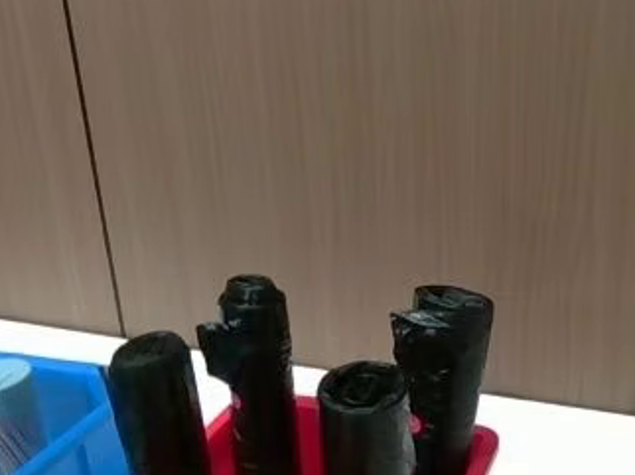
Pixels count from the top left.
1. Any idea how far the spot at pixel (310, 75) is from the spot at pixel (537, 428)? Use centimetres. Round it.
33
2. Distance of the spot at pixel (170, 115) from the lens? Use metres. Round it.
0.68
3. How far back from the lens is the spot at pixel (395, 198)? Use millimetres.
615
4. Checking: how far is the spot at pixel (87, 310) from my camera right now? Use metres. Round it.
0.79
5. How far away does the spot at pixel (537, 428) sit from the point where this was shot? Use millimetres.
576
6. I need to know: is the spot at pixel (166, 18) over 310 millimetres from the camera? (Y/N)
Y
